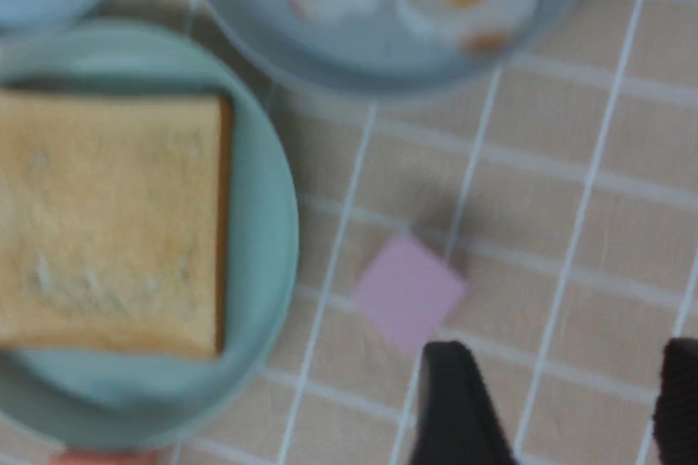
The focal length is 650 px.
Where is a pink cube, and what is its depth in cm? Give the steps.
Location: (409, 292)
Opposite edges: (378, 327), (437, 256)
Apparent size = √((437 - 378)² + (327 - 256)²) = 92 px
Real size ≈ 3.6 cm
Depth = focal length × real size / apparent size = 650 × 3.6 / 92 = 25.4 cm
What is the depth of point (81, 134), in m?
0.296
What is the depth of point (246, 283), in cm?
29.9
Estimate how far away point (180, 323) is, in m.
0.289
